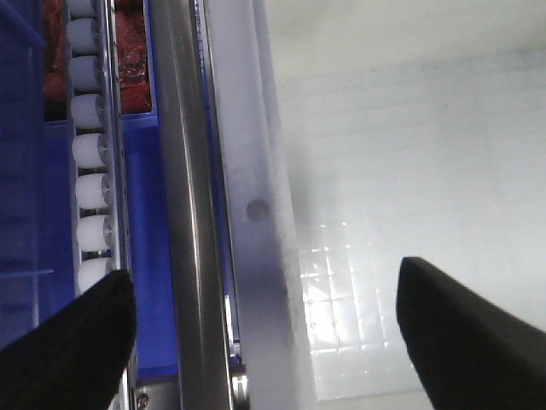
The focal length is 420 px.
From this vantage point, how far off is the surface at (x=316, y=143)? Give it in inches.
14.1
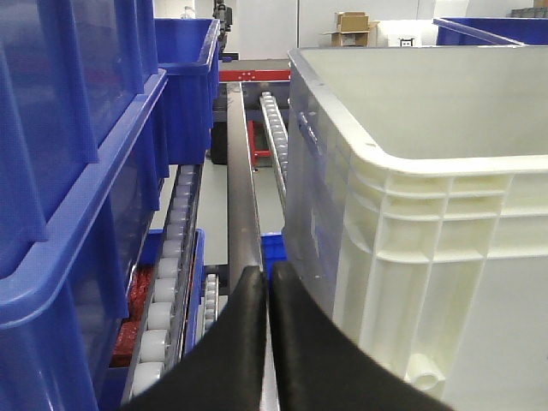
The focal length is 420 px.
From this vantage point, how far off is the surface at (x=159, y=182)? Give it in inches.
23.8
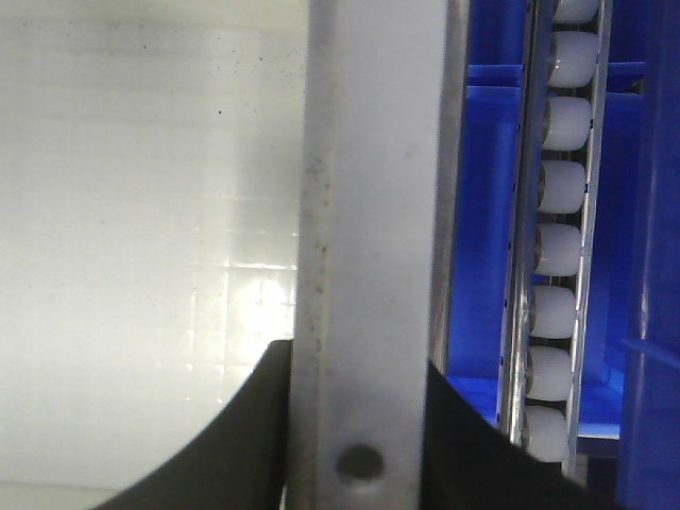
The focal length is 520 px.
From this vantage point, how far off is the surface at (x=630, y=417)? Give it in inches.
11.2
